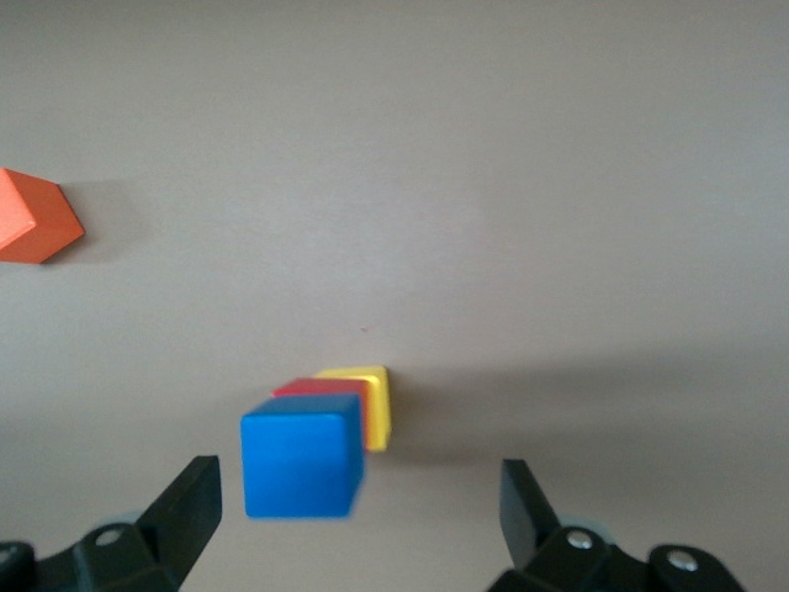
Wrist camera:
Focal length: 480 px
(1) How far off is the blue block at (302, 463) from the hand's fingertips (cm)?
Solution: 5.6
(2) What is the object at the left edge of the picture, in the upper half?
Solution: It is an orange block, partly cut off by the edge of the picture.
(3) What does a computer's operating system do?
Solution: It manages the computer's hardware and lets other programs run on it.
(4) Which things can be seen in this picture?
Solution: There are blue, red, yellow and orange blocks on a plain grey surface, along with two black gripper fingers.
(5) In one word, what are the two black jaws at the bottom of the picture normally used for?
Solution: Gripping
